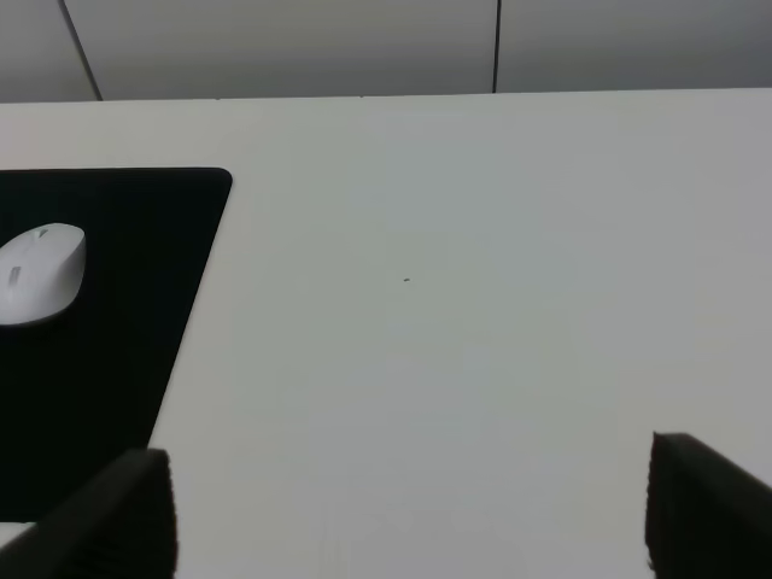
Along the approach direction, how far is the mouse at (39,273) past the fingertips?
A) 37 cm
B) 18 cm
A
Left of the end effector or right of it, where's the mouse at (39,273)?
A) left
B) right
A
